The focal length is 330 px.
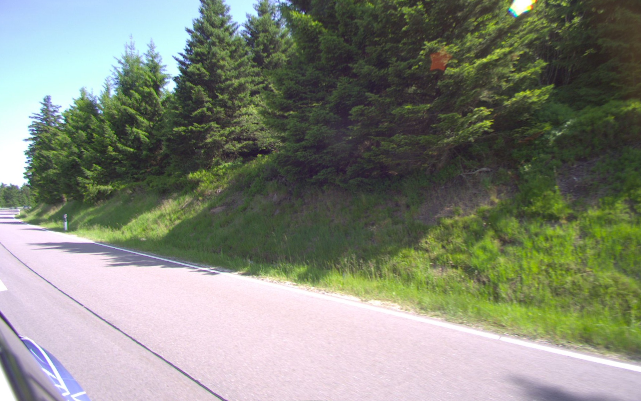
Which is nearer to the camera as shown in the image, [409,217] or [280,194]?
[409,217]

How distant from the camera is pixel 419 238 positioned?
777 cm

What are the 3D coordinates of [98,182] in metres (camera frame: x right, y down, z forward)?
(-18.68, -1.38, 28.70)

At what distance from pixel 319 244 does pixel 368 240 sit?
58.4 inches

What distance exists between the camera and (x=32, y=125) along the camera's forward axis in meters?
63.0

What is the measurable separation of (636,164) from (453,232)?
11.6ft

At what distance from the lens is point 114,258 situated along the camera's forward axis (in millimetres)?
10048

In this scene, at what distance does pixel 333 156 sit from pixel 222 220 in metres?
6.02

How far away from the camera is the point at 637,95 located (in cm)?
818

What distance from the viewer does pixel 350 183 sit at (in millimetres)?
10413

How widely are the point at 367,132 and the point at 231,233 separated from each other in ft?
20.0

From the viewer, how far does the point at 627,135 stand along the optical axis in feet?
22.7

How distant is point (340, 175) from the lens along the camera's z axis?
10.7m

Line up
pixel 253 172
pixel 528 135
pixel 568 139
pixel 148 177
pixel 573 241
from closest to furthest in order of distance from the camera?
pixel 573 241, pixel 568 139, pixel 528 135, pixel 253 172, pixel 148 177

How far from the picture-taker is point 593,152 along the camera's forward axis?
715cm

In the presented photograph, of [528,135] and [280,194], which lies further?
[280,194]

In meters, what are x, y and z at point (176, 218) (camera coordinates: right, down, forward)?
(-7.09, 0.94, 17.01)

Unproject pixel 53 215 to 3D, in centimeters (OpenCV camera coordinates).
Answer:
(-3040, 178, 3859)

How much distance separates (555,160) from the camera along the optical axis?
24.3ft

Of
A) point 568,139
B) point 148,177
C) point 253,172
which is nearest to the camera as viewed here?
point 568,139

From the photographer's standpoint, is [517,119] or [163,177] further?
[163,177]

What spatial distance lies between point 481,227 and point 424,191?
2.10 metres

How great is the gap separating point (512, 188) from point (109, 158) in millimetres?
31147
